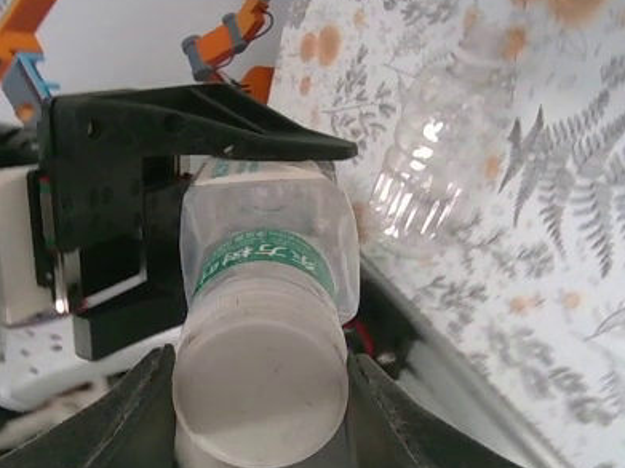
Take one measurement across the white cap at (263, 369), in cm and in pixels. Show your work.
Physical size ≈ 4.4 cm
Endpoints: (247, 466), (278, 280)
Apparent size = √((278 − 247)² + (466 − 280)²) = 189 px
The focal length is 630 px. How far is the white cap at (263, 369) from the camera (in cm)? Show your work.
Distance = focal length × physical size / apparent size = 630 × 4.4 / 189 = 14.7 cm
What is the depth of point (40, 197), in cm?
24.4
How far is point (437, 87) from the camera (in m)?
0.461
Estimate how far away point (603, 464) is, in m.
0.366
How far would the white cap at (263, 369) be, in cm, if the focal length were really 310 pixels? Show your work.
Distance = focal length × physical size / apparent size = 310 × 4.4 / 189 = 7.2 cm
